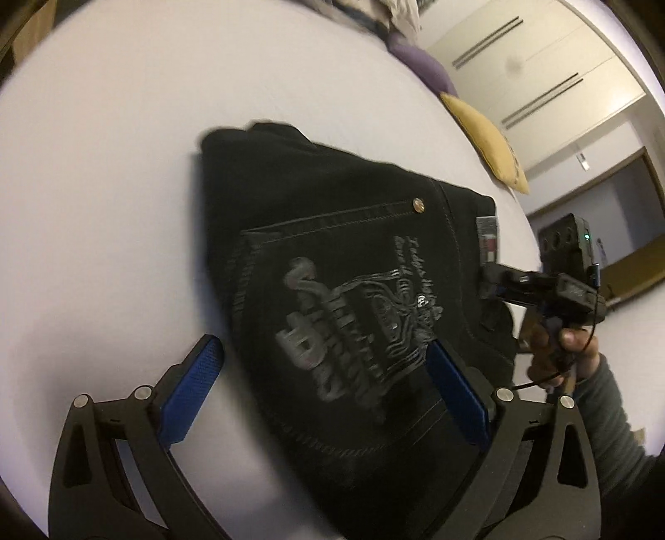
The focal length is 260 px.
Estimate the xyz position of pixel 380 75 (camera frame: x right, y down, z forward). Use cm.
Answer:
(12.2, -42.7, 44.4)

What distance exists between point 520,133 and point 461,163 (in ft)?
6.284

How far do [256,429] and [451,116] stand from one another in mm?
1054

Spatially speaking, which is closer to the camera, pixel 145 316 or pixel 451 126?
pixel 145 316

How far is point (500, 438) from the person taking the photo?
0.149 feet

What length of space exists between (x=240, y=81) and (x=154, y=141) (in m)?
0.119

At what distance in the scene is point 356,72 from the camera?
36.3cm

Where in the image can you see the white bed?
[104, 207]

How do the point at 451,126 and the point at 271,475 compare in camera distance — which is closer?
the point at 271,475

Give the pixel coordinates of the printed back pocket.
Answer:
(357,315)

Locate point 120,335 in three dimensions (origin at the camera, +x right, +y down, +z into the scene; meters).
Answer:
(-0.088, 0.029, 0.081)

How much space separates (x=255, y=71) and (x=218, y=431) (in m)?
0.303

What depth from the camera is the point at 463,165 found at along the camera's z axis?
495mm

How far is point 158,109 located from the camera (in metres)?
0.128

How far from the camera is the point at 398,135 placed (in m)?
0.324

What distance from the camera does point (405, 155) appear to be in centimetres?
30.3

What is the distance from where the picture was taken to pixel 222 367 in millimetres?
105

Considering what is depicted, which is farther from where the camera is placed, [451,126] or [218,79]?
[451,126]

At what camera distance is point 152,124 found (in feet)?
0.401
